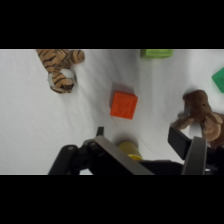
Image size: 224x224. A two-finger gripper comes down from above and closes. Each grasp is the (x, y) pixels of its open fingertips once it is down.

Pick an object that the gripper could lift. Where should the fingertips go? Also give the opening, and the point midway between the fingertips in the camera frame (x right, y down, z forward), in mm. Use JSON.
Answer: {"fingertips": [[107, 101], [137, 107]], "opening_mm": 79, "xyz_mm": [27, -24, 312]}

